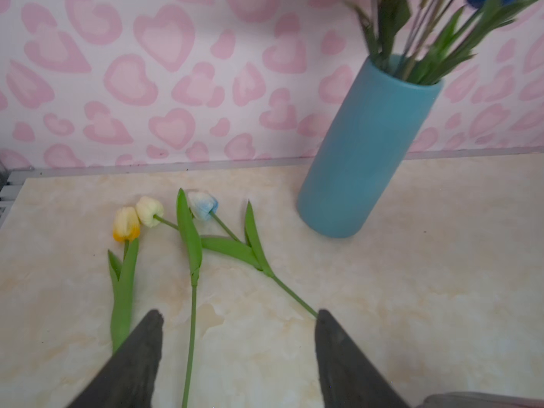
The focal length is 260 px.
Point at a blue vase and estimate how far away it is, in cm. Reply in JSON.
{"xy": [364, 153], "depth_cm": 27.2}
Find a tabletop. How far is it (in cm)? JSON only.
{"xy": [436, 266], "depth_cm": 35.7}
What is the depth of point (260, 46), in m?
0.355
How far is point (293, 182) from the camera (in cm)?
43.8
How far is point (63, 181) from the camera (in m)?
0.405
